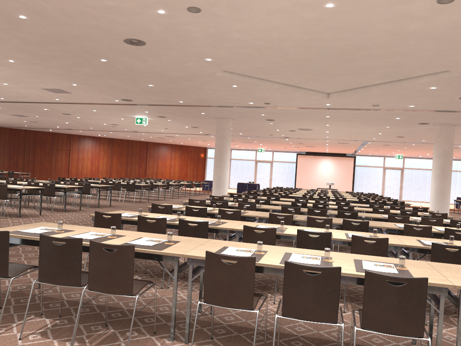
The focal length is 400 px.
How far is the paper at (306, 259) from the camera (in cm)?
378.9
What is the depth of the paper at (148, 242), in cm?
418.4
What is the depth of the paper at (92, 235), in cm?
433.5
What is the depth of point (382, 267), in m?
3.635
